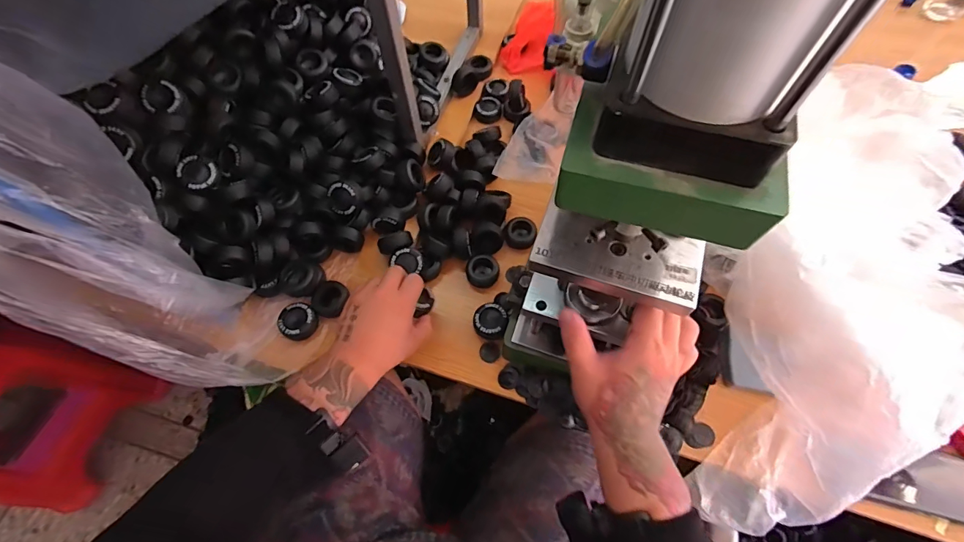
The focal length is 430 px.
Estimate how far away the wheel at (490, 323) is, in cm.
60.1
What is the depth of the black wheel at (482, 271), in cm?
63.8
